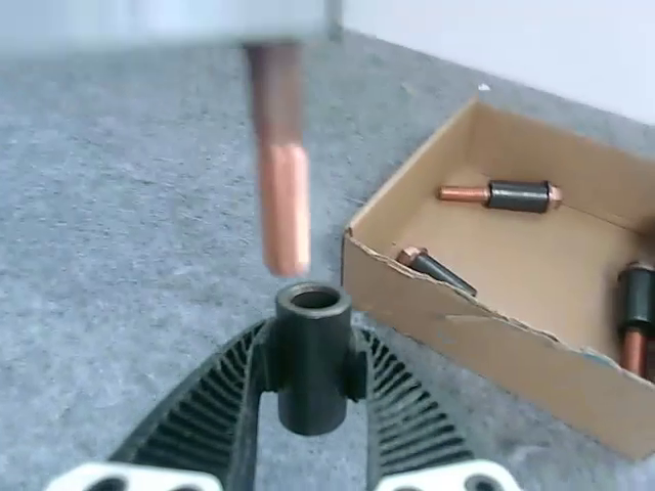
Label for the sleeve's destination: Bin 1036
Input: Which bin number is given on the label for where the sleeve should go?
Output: The label says the sleeve should go in bin 1036.
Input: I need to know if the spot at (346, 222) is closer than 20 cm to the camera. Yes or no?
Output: No.
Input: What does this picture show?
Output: A gripper holds a dark hollow cylinder upright beneath a copper-coloured rod, next to an open box of similar parts.
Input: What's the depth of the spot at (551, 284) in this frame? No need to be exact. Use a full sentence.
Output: From where the picture was taken, the spot at (551, 284) is about 26 cm away.
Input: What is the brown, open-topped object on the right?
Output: A cardboard box
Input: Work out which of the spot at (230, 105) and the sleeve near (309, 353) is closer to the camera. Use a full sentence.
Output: Measured from the camera, the closer of the spot at (230, 105) and the sleeve near (309, 353) is the sleeve near (309, 353).
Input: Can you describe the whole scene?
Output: Two black ribbed gripper fingers hold a dark tube upright over a mottled grey surface, with a blurry copper-coloured rod pointing down just above it. To the right, an open cardboard box holds several copper-coloured bolts with dark sleeves. A plain white area is visible at the upper right.
